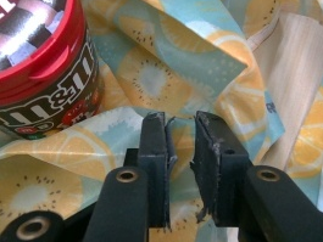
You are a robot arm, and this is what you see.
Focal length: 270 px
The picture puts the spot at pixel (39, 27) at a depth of 84 mm.
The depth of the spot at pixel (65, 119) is 120 mm.
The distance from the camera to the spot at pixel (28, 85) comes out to 87 mm.
